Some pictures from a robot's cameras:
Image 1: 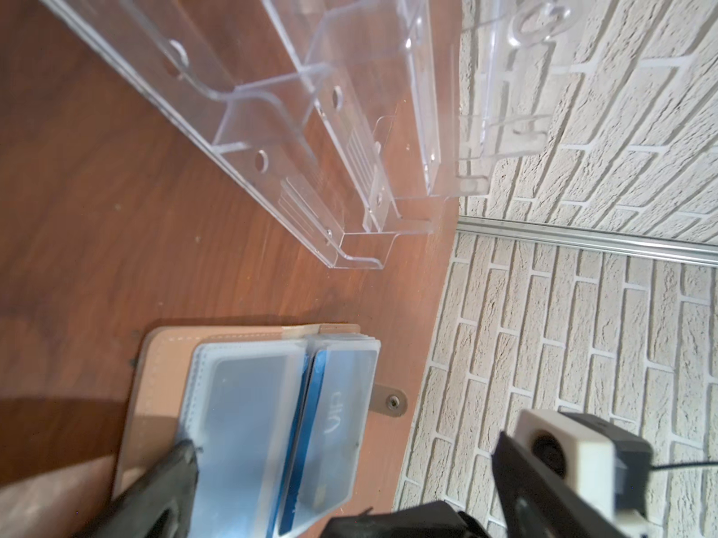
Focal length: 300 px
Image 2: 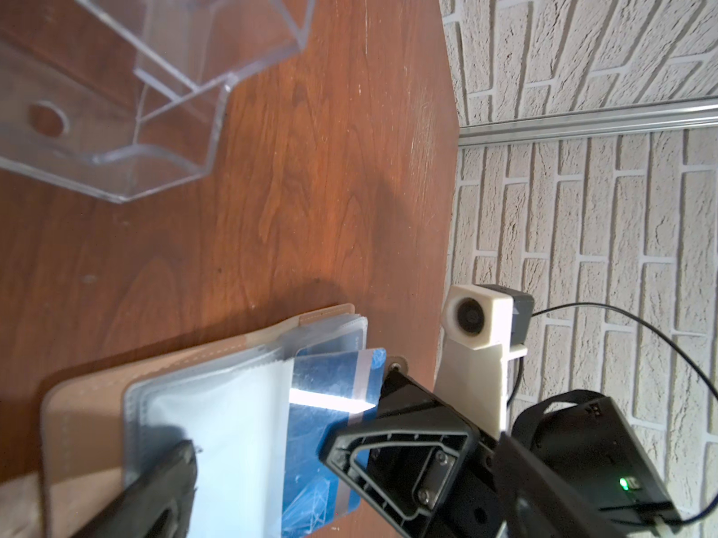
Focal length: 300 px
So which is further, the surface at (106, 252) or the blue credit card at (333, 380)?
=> blue credit card at (333, 380)
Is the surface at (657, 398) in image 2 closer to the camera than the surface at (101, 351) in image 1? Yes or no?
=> No
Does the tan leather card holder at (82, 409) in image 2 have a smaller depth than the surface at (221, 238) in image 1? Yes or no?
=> Yes
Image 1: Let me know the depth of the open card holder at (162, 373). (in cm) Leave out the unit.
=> 8.6
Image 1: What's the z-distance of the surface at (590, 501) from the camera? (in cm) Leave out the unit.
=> 14.0
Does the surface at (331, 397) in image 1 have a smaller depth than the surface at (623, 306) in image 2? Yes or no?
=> Yes
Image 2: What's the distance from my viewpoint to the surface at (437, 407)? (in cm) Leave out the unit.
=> 17.5
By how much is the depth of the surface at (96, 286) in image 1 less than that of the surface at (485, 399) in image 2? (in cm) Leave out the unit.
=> 11.3
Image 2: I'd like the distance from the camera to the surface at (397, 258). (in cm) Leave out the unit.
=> 31.8
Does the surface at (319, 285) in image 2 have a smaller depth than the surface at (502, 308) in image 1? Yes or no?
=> Yes
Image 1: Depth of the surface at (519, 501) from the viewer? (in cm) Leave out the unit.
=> 8.3
